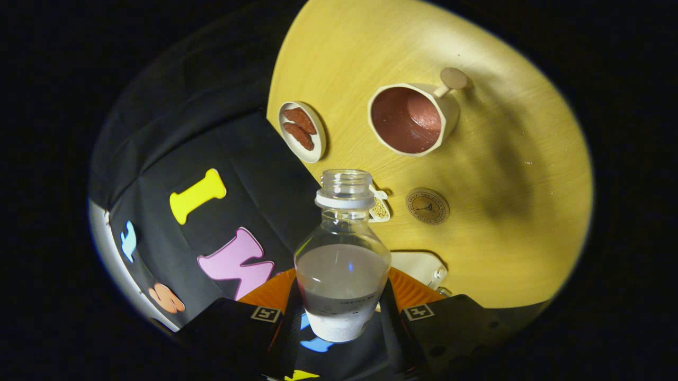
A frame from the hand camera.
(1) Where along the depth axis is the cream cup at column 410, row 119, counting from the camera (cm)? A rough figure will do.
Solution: 21
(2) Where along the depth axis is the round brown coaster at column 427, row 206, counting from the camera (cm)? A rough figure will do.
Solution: 34
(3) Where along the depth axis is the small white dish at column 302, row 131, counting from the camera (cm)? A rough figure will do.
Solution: 45
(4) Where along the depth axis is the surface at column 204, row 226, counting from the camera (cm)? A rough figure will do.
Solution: 53
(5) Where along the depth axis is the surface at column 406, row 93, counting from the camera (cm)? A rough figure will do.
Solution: 18
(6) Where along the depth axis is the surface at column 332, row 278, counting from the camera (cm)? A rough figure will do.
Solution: 9
